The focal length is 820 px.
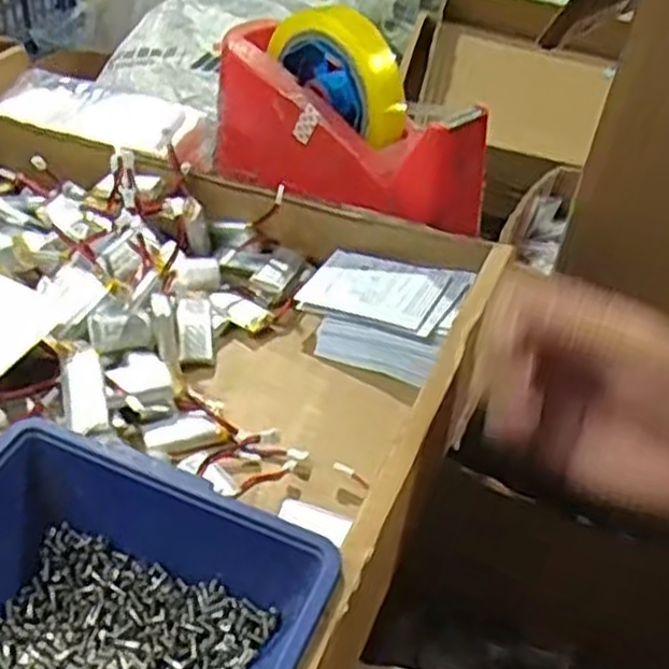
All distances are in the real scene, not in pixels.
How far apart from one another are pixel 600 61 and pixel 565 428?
3.235 feet

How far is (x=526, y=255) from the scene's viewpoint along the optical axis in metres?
0.855

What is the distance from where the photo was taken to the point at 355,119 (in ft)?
1.664

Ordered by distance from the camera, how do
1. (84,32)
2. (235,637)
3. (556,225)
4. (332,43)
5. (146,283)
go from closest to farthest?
(235,637)
(146,283)
(332,43)
(556,225)
(84,32)

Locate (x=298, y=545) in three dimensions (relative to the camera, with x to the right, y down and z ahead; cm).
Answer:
(-1.3, 7.6, 29.4)

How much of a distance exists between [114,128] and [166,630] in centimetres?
37.3

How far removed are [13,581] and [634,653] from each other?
0.860 metres

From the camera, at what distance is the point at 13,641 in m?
0.304

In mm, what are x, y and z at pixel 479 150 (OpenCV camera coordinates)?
(80, -102, 467)

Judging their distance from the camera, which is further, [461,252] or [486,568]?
[486,568]

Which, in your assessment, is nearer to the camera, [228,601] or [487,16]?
[228,601]

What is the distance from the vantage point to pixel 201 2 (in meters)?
1.293

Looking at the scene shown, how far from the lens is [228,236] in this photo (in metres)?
0.509

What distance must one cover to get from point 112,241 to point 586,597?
0.741m

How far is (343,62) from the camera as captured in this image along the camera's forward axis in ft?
1.628

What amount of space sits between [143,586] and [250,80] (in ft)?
1.088

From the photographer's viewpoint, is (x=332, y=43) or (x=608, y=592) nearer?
(x=332, y=43)

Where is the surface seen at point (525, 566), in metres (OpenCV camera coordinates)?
(0.220, 0.268, 0.963)

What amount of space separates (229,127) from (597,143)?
285 millimetres

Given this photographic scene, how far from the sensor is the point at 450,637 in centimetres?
100.1

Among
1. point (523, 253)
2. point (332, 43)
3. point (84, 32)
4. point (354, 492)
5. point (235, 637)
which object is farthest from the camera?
point (84, 32)

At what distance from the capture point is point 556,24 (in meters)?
0.638

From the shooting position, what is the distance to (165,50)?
1308 mm
